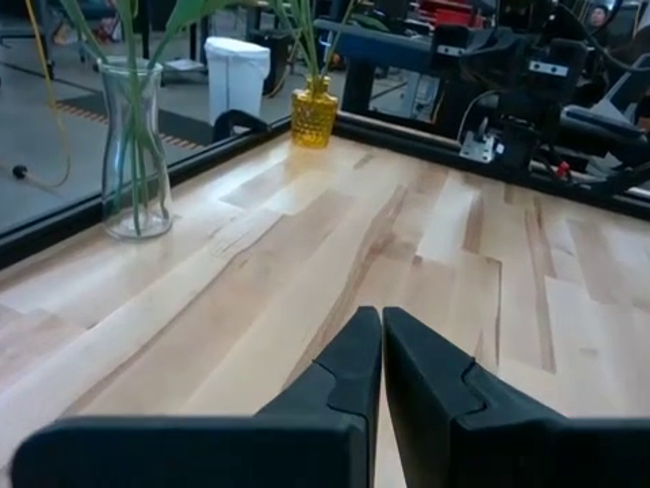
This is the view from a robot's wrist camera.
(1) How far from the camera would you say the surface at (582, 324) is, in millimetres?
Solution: 378 millimetres.
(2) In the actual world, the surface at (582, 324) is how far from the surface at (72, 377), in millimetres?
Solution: 394 millimetres.
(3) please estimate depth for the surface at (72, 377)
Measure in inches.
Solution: 10.1 inches.
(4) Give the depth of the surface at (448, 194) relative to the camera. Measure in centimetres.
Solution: 60.0 centimetres.
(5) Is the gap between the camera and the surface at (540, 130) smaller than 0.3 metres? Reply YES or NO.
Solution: NO.
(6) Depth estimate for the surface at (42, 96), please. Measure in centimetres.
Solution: 339.0 centimetres.
